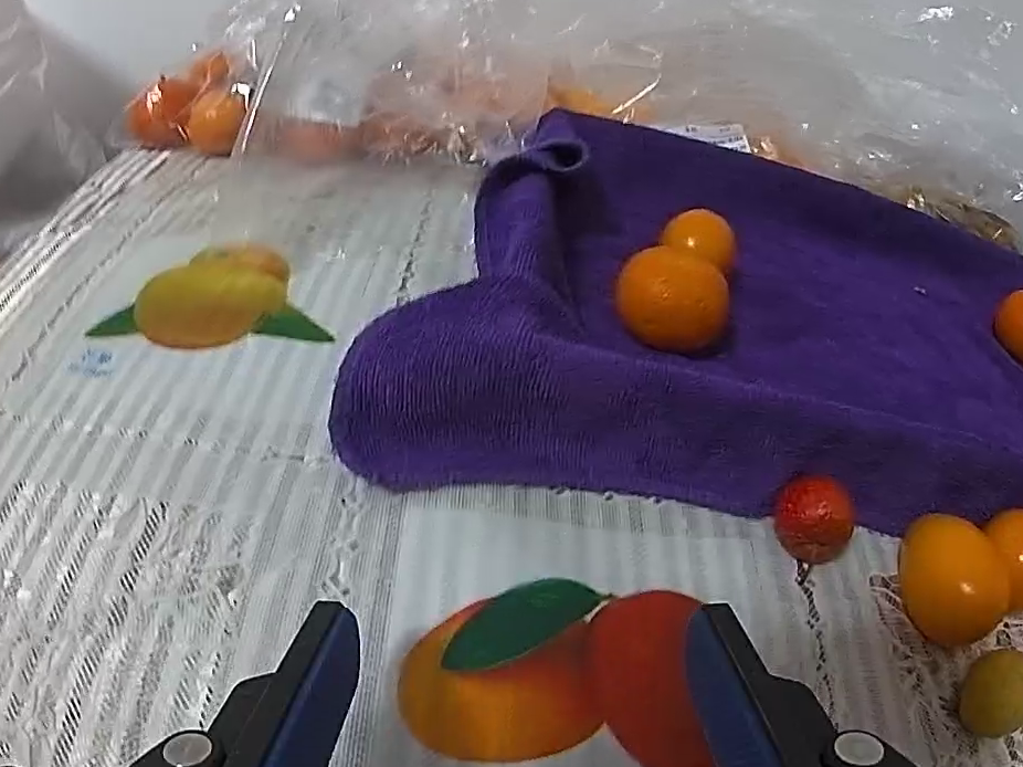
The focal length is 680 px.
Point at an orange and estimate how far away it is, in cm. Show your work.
Position in the image: (672, 301)
Opposite edges: (615, 286), (728, 314)
Apparent span = sqrt((728 - 615)^2 + (314 - 286)^2) = 116 px
Actual span ≈ 3.9 cm
Distance = focal length * actual span / apparent span = 680 * 3.9 / 116 = 22.9 cm
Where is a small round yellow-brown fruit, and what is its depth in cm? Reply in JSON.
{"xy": [1003, 685], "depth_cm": 13.3}
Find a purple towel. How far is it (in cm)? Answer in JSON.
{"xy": [862, 366], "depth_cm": 24.7}
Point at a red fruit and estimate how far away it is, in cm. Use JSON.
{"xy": [812, 511], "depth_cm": 16.7}
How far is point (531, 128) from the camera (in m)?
0.28
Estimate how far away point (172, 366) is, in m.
0.19
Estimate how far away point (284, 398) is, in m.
0.19
